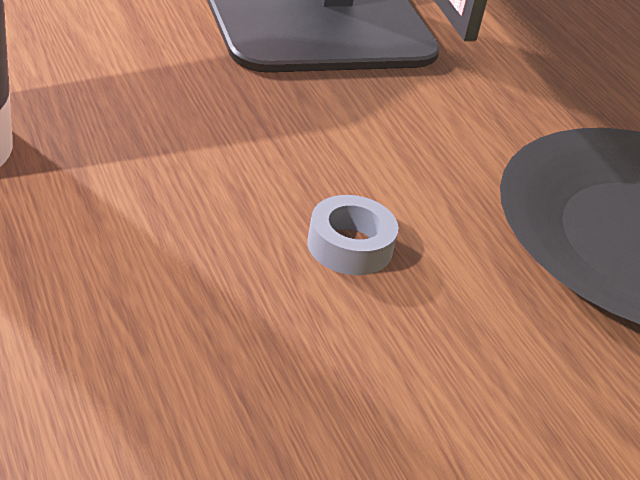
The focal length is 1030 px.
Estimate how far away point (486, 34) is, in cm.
86.6
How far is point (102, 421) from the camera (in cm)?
50.3
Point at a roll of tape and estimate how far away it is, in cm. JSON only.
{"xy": [355, 219], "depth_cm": 63.7}
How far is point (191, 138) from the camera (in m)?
0.693
